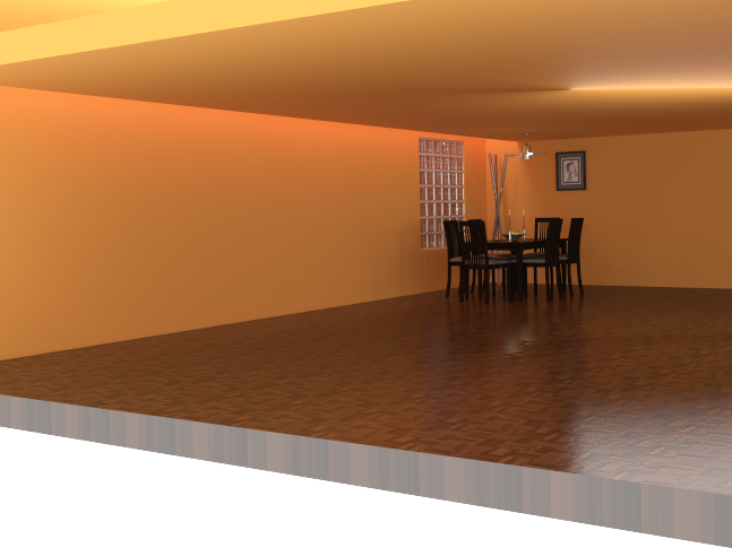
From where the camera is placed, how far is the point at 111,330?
285 inches

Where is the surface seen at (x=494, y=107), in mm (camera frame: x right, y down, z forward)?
(1022, -1319, 7935)

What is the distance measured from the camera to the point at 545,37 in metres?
4.68

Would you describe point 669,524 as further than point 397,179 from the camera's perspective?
No

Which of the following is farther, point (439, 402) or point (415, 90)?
point (415, 90)

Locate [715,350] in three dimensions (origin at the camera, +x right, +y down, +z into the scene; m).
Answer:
(2.18, 0.47, 6.38)

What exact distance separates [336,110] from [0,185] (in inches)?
105

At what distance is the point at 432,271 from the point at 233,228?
3474mm

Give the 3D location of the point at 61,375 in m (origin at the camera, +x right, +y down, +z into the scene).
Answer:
(-1.76, 0.59, 5.79)

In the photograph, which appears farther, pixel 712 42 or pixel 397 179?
pixel 397 179

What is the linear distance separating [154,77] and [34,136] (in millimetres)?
1382

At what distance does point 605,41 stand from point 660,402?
5.68 feet

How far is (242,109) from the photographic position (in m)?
7.55

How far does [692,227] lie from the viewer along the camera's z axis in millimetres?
11116

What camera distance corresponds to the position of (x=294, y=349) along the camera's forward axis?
6.73 m

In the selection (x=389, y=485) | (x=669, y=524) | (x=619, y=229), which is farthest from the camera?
(x=619, y=229)

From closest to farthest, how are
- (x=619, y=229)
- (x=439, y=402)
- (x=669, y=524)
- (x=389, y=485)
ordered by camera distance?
(x=669, y=524) < (x=389, y=485) < (x=439, y=402) < (x=619, y=229)

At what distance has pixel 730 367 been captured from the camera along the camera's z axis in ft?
18.8

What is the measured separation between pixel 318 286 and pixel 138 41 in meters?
5.07

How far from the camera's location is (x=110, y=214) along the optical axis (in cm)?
720

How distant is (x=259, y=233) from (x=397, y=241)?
91.6 inches

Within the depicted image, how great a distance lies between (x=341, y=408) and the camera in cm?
472

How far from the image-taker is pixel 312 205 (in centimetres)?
932
